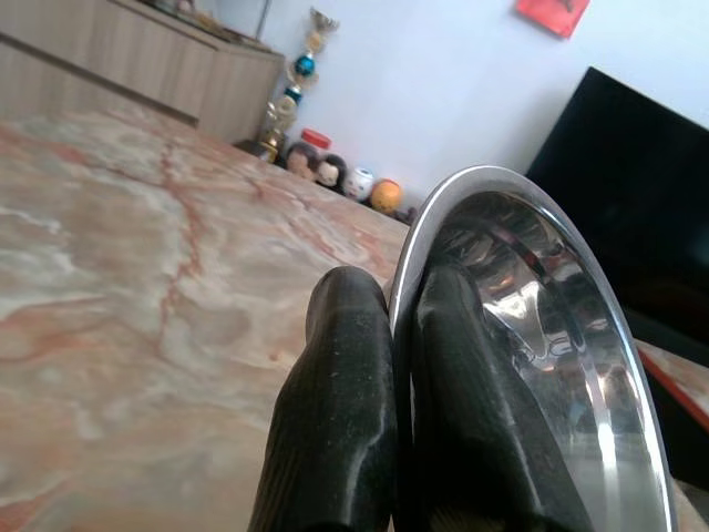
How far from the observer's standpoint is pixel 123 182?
51.9cm

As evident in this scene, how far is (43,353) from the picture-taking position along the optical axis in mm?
269

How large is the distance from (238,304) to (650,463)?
32.1 cm

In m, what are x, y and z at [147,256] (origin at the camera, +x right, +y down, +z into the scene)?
(-0.192, -0.007, 0.405)

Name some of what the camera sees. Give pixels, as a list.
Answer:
- white wall (422,78)

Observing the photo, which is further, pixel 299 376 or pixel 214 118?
pixel 214 118

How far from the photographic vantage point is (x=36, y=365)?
260 mm

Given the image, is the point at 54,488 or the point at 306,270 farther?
the point at 306,270

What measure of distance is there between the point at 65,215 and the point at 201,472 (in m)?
0.29

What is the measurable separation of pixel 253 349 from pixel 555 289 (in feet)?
0.80

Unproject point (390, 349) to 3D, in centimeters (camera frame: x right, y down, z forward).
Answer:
(0.5, 1.3, 7.0)

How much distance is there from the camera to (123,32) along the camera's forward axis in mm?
861

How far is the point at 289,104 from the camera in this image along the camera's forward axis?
1329 millimetres

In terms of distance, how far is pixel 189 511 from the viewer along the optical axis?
22.4 cm

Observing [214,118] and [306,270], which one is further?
[214,118]

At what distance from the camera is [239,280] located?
43.6 cm

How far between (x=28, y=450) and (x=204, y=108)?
823mm

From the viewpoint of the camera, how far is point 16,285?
30.7 centimetres
